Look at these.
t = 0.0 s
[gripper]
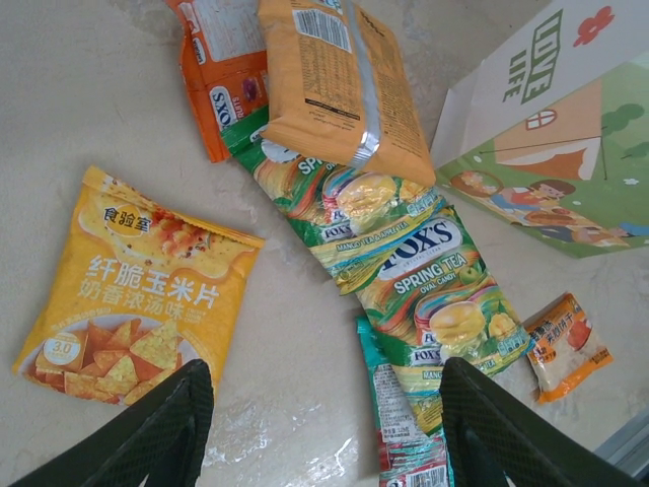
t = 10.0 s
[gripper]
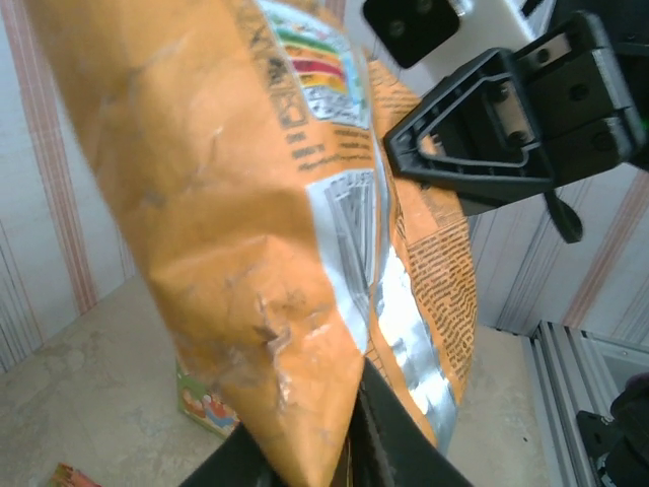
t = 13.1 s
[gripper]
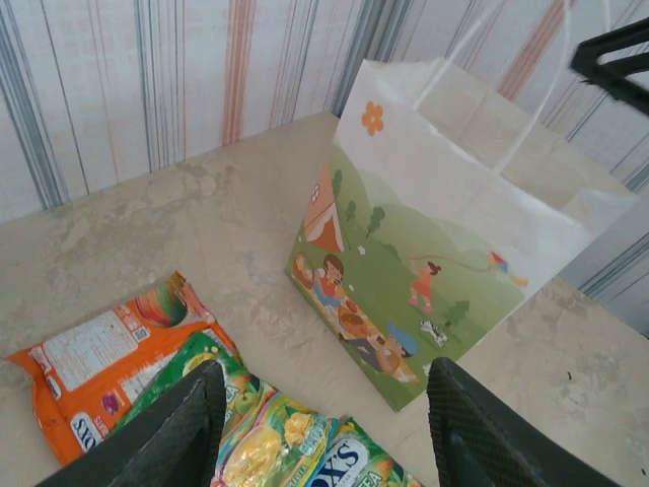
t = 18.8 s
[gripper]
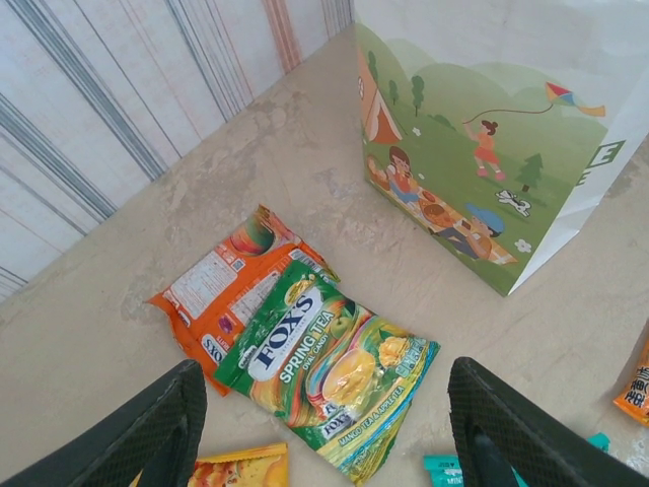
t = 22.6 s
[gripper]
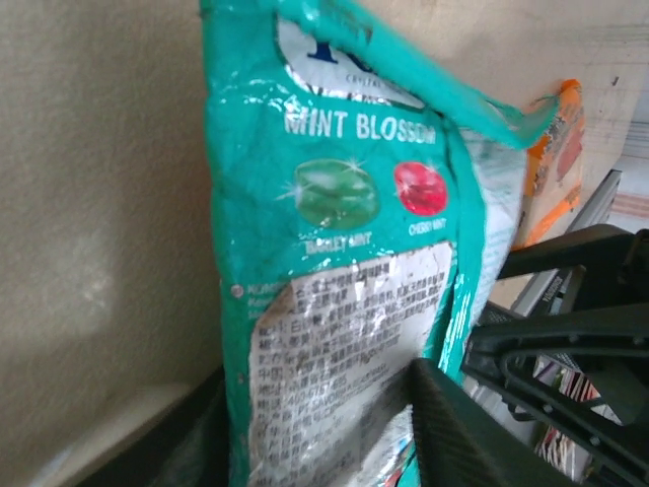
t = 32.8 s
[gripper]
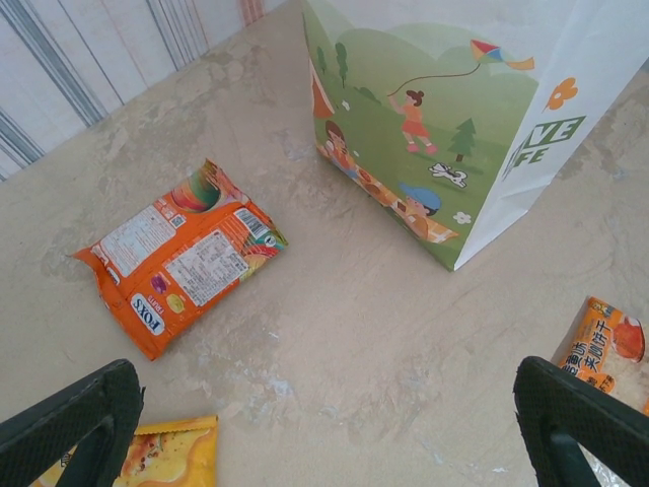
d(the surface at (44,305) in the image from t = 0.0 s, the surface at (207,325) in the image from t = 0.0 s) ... 10.6 cm
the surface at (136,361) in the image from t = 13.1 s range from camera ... 34.9 cm
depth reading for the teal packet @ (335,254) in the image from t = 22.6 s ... 6.4 cm
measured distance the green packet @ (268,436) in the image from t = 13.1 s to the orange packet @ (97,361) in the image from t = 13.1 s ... 16.2 cm
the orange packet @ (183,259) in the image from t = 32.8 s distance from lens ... 35.9 cm
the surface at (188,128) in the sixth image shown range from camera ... 47.8 cm
